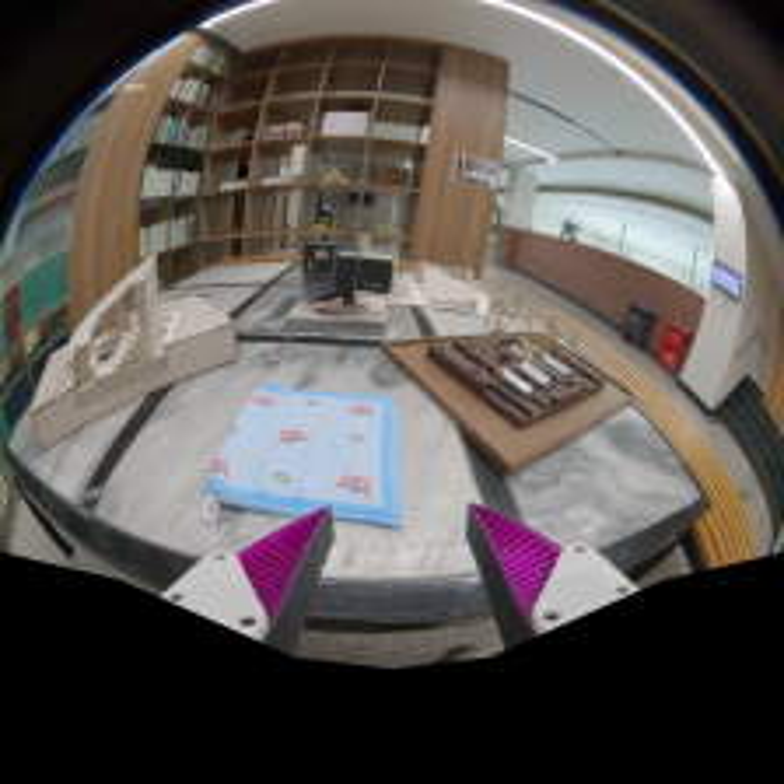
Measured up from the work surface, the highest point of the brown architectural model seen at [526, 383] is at 5.3 cm.
